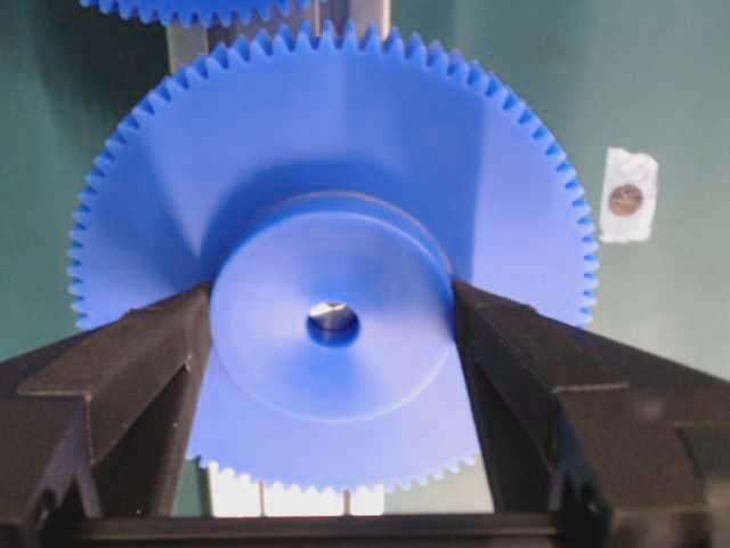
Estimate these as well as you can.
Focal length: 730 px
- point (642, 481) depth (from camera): 0.08 m
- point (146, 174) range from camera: 0.16 m
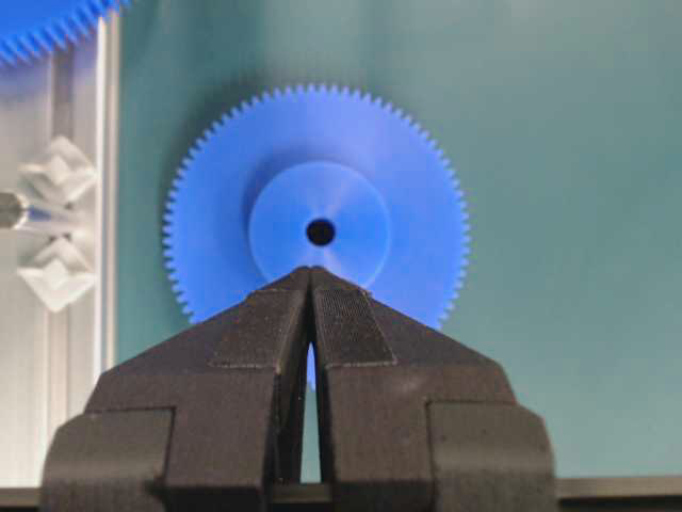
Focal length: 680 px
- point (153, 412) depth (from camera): 0.09 m
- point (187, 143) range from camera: 0.29 m
